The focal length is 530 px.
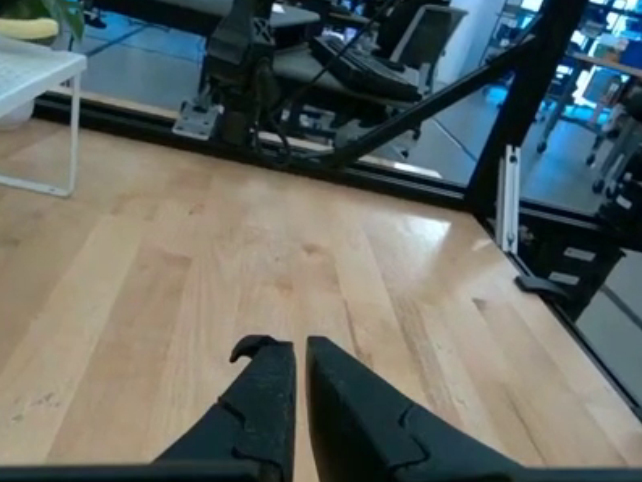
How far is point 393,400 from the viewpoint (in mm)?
77

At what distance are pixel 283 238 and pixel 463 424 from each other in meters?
0.259

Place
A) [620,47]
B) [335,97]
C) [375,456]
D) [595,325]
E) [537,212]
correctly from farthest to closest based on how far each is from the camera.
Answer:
[620,47], [595,325], [335,97], [537,212], [375,456]

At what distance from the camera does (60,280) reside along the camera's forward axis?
1.242ft

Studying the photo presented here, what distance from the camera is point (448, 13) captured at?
3.389 metres

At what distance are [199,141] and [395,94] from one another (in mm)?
517

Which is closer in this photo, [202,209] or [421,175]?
[202,209]

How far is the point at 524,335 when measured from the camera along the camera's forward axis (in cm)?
51.1

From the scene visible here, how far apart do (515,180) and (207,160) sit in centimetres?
41.0

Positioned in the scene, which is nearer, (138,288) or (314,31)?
(138,288)

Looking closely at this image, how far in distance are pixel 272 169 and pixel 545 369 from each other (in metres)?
0.420

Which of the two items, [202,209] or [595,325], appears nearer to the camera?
[202,209]

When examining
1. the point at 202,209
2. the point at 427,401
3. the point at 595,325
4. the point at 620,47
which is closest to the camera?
the point at 427,401

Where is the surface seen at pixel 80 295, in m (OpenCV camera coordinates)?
(-0.180, 0.040, 0.370)

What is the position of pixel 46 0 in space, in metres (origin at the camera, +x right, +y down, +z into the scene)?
(-0.283, -0.249, 0.513)

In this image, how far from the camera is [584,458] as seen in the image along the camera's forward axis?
0.378m

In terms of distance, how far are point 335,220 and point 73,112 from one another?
1.021 feet

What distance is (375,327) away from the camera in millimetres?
450

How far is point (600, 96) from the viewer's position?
450.9 centimetres

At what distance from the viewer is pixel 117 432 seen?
275 millimetres

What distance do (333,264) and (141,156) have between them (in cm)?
29.3

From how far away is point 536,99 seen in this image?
2.391 feet

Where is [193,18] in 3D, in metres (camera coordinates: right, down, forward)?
(-0.269, -0.465, 1.083)
